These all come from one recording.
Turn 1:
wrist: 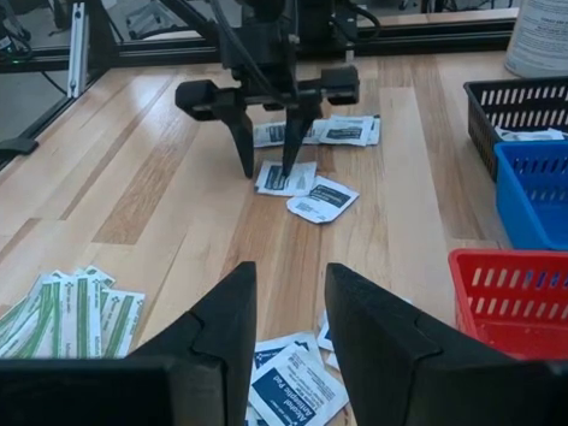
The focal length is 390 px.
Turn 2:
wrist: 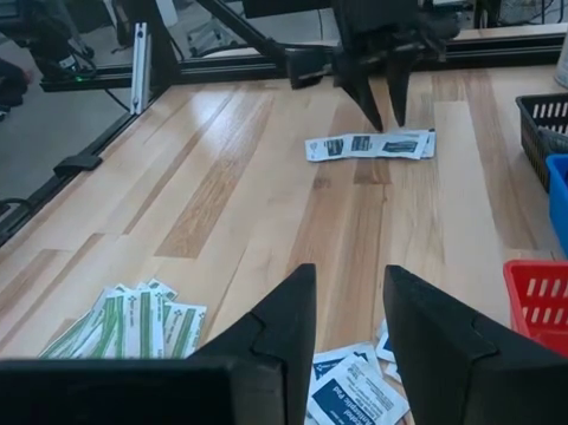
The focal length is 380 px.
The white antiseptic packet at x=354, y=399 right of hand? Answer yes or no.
Yes.
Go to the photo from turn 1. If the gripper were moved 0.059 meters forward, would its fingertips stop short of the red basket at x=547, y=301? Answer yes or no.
Yes.
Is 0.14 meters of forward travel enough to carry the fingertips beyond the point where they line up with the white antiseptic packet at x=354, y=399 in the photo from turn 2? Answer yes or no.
Yes.
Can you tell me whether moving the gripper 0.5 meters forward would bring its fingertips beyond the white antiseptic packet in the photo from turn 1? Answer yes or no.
Yes.
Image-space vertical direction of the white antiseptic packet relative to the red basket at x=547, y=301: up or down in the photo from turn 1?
Up.
